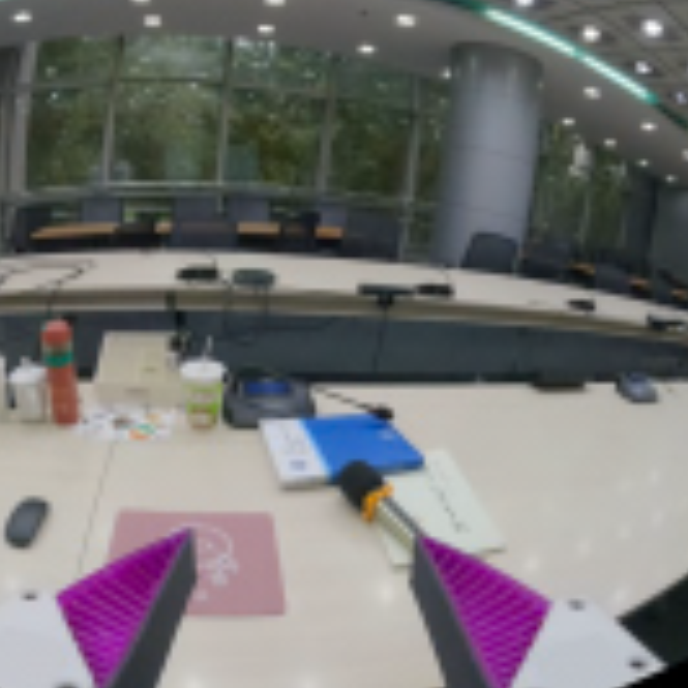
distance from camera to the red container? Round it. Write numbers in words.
eighty centimetres
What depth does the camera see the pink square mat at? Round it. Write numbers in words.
fifty-nine centimetres
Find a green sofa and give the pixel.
no green sofa in this image
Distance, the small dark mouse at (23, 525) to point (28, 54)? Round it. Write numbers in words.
five hundred eighty-six centimetres
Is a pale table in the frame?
yes
